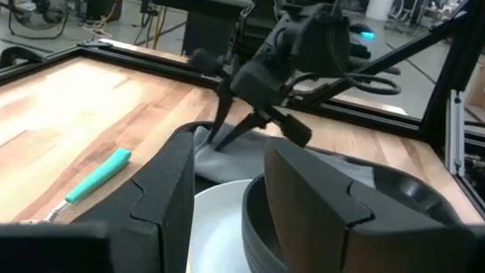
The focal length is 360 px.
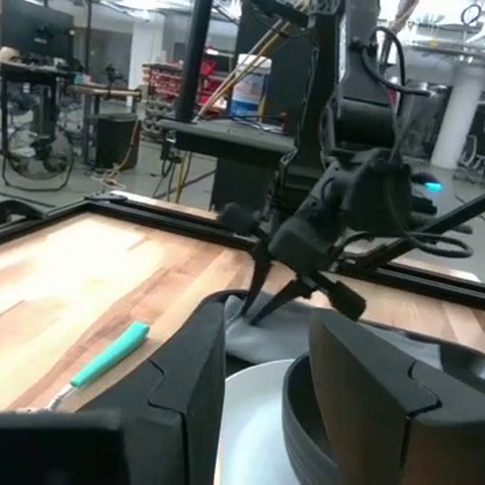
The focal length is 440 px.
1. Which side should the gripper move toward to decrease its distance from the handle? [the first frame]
left
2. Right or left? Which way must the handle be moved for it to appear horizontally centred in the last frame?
right
